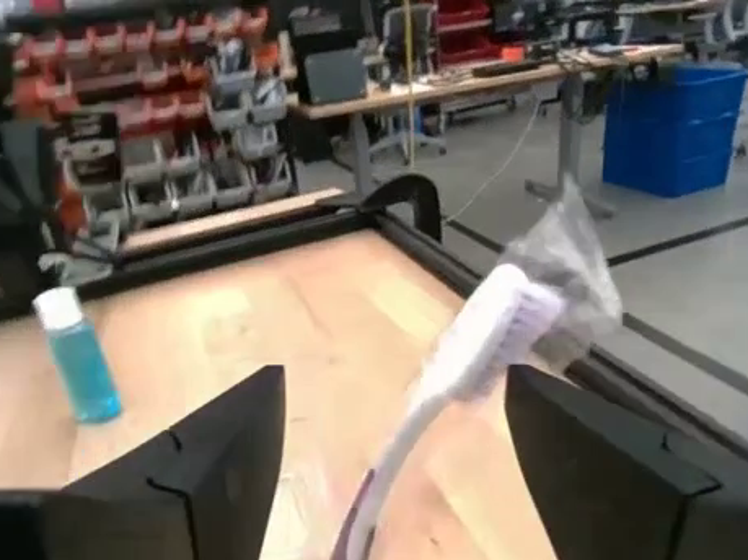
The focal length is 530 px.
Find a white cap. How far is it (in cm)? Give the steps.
Pixel: (57, 306)
Endpoints: (51, 291), (65, 327)
Apparent size = √((65 - 51)² + (327 - 291)²) = 39 px
Actual size ≈ 2.5 cm
Distance from the camera = focal length · actual size / apparent size = 530 · 2.5 / 39 = 34.0 cm
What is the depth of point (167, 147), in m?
2.028
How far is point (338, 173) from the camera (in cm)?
356.5
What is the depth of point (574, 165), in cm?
283.3
